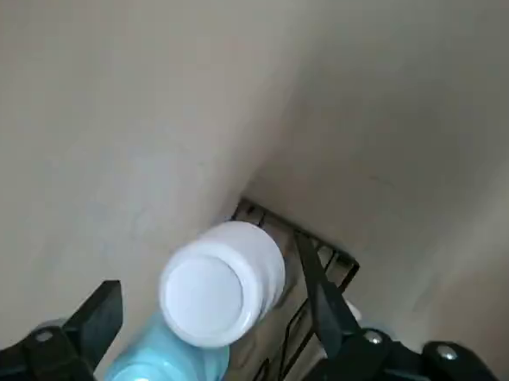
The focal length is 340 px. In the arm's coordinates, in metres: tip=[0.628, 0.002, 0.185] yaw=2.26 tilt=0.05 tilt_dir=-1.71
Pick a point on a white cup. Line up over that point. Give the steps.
White cup: at (221, 283)
Going straight down, the gripper lands at: (226, 270)
Gap right in the image: about -0.003 m
Gap up in the image: about -0.008 m
Image right, in the arm's axes = (cos(yaw), sin(yaw)) = (cos(2.26), sin(2.26)) = (-0.636, 0.772)
Image up, in the arm's axes = (-sin(yaw), cos(yaw)) = (-0.772, -0.636)
Move = gap right * image right + gap up * image up = -0.003 * (-0.636, 0.772) + (-0.008) * (-0.772, -0.636) = (0.008, 0.003) m
Goal = tip + move = (0.628, 0.002) + (0.008, 0.003) = (0.636, 0.005) m
Distance to move = sqrt(0.008^2 + 0.003^2) = 0.009 m
Lined up before moving (within 0.02 m)? 0.009 < 0.02, so yes
